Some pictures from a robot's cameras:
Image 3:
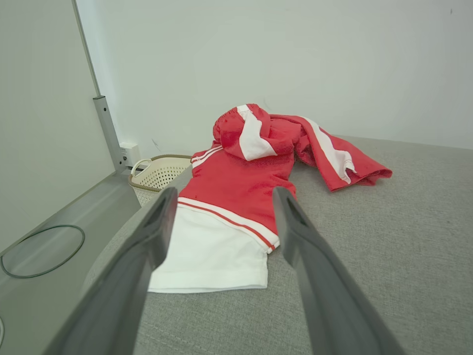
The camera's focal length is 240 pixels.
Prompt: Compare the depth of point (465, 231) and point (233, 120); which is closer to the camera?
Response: Between point (465, 231) and point (233, 120), the one more in the foreground is point (465, 231).

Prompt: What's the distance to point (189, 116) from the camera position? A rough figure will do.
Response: Measured from the camera, point (189, 116) is 807 mm away.

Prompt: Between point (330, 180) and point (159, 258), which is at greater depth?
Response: In terms of distance to the camera, between point (330, 180) and point (159, 258) the larger belongs to point (330, 180).

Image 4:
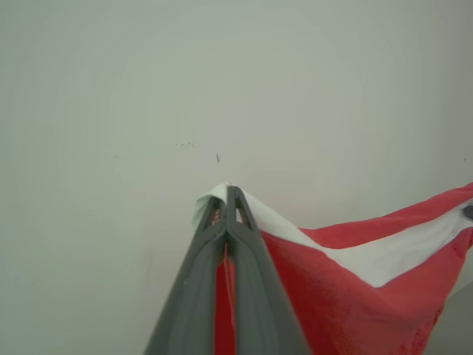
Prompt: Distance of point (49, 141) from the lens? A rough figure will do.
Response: Point (49, 141) is at a depth of 183 mm.

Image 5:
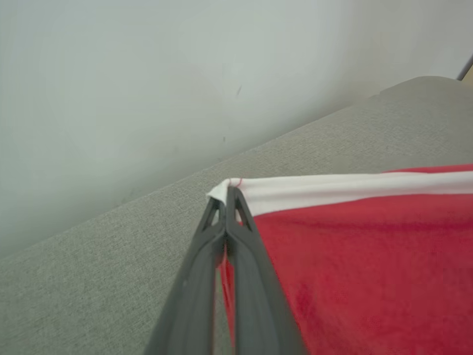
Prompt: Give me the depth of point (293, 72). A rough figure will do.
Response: From the viewpoint of this photo, point (293, 72) is 418 mm away.

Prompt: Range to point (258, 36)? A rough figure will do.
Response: Point (258, 36) lies at roughly 328 mm from the camera.

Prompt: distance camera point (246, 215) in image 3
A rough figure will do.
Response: Seen from the camera, point (246, 215) in image 3 lies at a depth of 266 mm.

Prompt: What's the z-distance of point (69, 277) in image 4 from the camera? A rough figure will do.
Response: The camera is separated from point (69, 277) in image 4 by 211 mm.

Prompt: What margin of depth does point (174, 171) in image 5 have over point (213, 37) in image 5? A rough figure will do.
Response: The front-to-back separation from point (213, 37) in image 5 back to point (174, 171) in image 5 is 100 mm.

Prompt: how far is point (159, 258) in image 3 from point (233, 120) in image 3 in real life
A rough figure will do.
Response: The real-world distance between point (233, 120) in image 3 and point (159, 258) in image 3 is approximately 268 mm.

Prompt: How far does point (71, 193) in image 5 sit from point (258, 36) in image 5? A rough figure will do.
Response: The distance from point (258, 36) in image 5 to point (71, 193) in image 5 is 332 mm.

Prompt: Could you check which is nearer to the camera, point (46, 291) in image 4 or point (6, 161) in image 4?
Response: Point (46, 291) in image 4 and point (6, 161) in image 4 differ in depth, and the closer of them is point (6, 161) in image 4.

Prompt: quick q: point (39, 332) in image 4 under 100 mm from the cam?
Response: No

